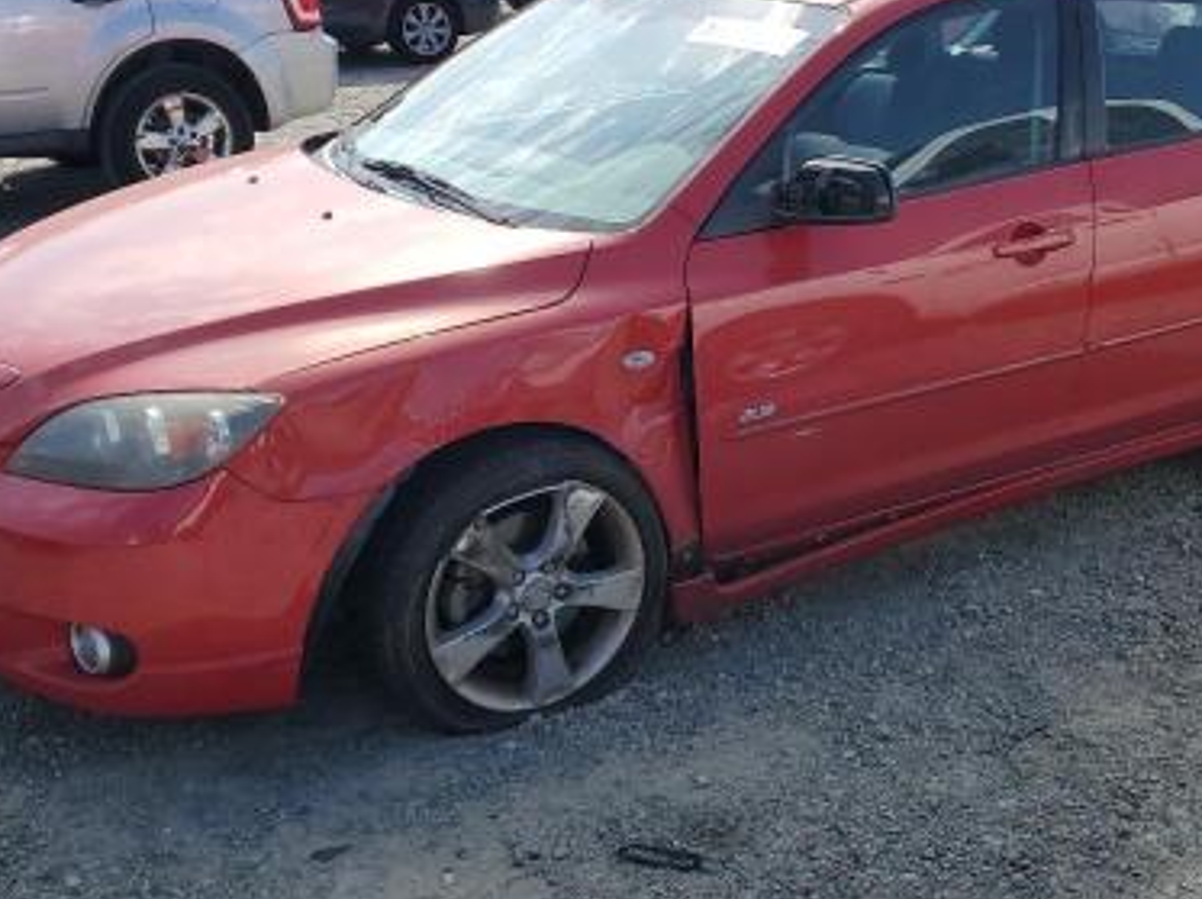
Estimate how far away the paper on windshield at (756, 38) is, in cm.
434.4
